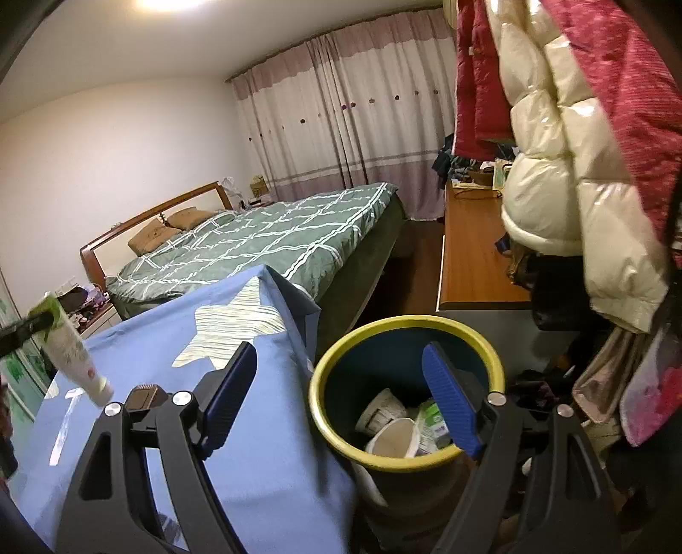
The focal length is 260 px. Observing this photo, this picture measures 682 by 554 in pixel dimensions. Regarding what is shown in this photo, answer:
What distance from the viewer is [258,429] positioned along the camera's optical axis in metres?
0.212

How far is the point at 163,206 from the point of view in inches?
88.40

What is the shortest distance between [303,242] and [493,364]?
1.036 metres

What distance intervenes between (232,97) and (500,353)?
13.695ft

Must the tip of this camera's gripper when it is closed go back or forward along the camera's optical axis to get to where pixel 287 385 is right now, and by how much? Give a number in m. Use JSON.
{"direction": "forward", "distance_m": 0.136}

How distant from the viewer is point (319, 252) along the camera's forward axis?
1033mm

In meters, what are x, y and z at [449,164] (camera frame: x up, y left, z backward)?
(0.949, -0.926, -1.878)

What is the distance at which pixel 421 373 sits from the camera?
392 millimetres

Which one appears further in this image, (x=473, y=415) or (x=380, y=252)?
(x=380, y=252)

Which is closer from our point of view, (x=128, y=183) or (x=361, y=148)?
(x=128, y=183)

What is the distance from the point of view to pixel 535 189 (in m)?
0.236

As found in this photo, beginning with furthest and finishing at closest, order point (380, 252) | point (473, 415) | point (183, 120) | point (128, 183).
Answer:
1. point (183, 120)
2. point (128, 183)
3. point (380, 252)
4. point (473, 415)

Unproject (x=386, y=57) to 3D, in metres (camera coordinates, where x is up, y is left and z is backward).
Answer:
(2.396, -0.525, -2.044)

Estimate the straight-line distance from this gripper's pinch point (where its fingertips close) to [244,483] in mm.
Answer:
159

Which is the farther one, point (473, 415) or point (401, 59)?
point (401, 59)

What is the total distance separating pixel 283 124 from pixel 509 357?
132.75 inches

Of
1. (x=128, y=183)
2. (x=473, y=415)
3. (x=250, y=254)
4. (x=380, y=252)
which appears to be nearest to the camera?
(x=473, y=415)

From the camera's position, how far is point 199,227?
88.72 inches

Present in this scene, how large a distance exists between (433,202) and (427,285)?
1297mm

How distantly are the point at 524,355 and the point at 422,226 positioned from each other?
240.6 centimetres

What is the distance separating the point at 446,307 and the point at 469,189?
1208mm

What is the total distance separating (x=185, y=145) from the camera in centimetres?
243.5

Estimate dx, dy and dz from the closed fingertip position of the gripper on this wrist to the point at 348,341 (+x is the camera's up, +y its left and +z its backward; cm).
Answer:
(-5.4, -1.5, -23.8)

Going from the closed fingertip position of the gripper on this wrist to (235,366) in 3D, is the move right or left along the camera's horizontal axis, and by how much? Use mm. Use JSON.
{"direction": "left", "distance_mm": 41}

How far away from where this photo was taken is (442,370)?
0.092 m

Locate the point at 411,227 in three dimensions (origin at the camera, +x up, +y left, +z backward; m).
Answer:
(0.573, -0.819, -2.818)

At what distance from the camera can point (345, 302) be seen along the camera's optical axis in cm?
112.6
